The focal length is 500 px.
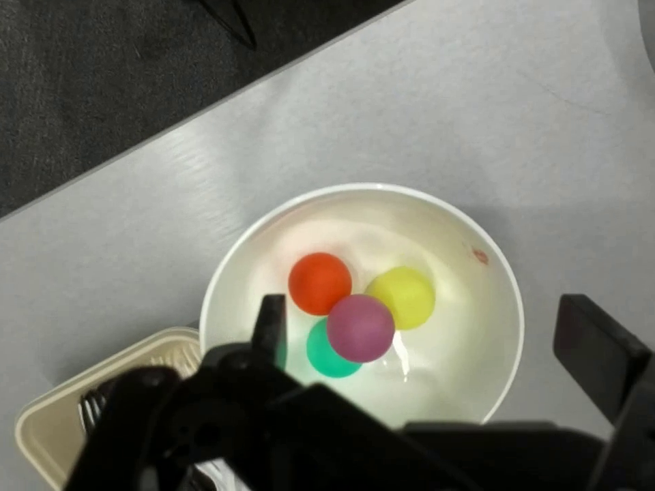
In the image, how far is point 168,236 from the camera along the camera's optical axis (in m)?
0.335

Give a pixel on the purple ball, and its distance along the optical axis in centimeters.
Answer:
[360, 328], 29.0 centimeters

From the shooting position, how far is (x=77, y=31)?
1.042 metres

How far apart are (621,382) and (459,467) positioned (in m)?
0.065

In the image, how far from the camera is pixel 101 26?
1041mm

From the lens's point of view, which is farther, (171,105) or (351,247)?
(171,105)

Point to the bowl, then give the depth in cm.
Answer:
(477, 326), 31.1 cm

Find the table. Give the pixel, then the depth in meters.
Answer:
(565, 164), 0.326 meters

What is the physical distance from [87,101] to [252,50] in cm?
37.7

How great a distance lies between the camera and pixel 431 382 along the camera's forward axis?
0.328 metres

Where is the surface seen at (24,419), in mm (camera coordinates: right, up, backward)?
(-195, -112, -320)

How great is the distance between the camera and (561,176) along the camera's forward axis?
32.9cm

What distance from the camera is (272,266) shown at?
1.068ft

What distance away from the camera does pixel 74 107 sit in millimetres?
1086

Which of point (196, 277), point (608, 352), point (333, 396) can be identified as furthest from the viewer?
point (196, 277)

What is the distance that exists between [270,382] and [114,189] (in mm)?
262

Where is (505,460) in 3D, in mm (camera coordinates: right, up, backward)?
(31, -38, -88)

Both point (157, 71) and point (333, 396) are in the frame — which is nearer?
point (333, 396)

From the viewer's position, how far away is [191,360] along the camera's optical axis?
35.0 centimetres

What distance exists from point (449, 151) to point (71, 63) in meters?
1.019
